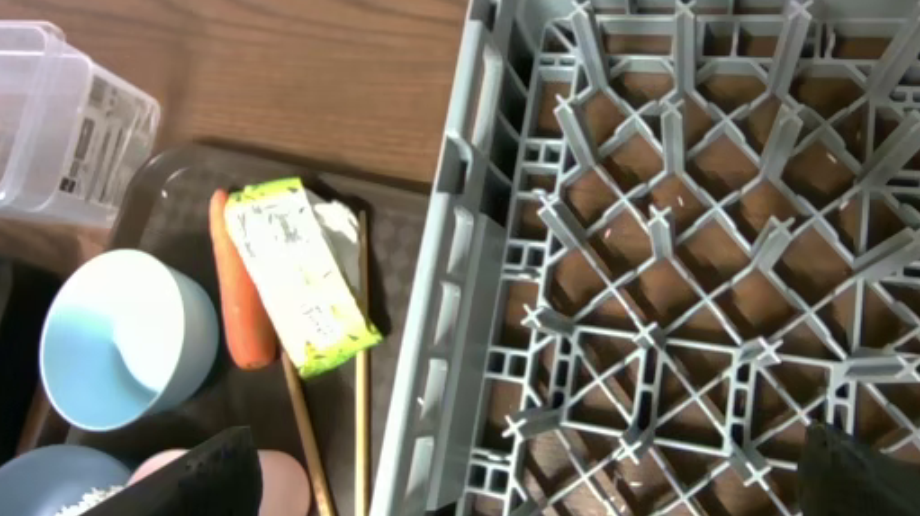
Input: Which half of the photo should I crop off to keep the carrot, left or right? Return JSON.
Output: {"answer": "right"}
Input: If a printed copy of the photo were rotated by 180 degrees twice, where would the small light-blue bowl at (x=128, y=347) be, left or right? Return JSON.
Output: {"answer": "left"}
